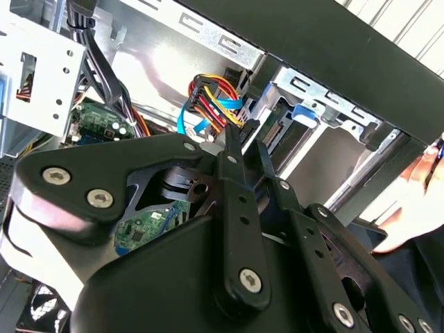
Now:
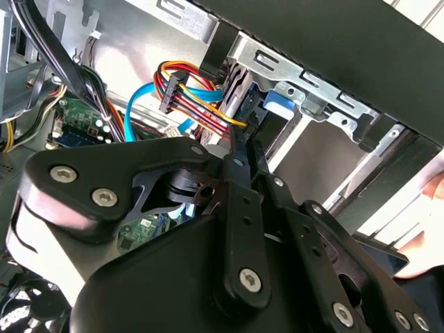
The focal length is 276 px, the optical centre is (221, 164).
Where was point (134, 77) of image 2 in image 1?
[149, 83]
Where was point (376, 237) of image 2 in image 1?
[361, 217]
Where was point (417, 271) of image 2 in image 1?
[395, 245]
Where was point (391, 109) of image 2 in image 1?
[391, 118]
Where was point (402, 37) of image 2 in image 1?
[402, 67]
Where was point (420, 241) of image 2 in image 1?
[398, 216]
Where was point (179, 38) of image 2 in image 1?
[190, 45]
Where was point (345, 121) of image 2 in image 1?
[354, 126]
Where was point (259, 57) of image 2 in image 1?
[294, 82]
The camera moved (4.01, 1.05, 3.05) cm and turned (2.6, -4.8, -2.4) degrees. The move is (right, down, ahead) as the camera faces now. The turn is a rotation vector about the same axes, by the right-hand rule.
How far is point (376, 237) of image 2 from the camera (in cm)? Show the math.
Match in image 1: (361, 217)
Lens distortion: small
With the camera's turn undone = (361, 217) rotated by (-2.6, 4.8, 2.4) degrees = (390, 240)
Shift in x = 390 − 376 = 14 px
Pixels from centre = 390 − 221 = 169 px
Depth = (focal length × move right − pixels from centre × move ahead) ÷ shift = (276 × 4.01 − 169 × 3.05) ÷ 14 = (1106.76 − 515.45) ÷ 14 = 591.31 ÷ 14 = 42.2 cm
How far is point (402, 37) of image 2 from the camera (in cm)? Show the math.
Match in image 1: (402, 67)
Lens distortion: small
With the camera's turn undone = (402, 67) rotated by (-2.6, 4.8, 2.4) degrees = (438, 84)
Shift in y = 84 − 37 = 47 px
Pixels from centre = 84 − 164 = -80 px
Depth = (focal length × move down − pixels from centre × move ahead) ÷ shift = (276 × 1.05 − (-80) × 3.05) ÷ 47 = (289.8 − (-244)) ÷ 47 = 533.8 ÷ 47 = 11.4 cm
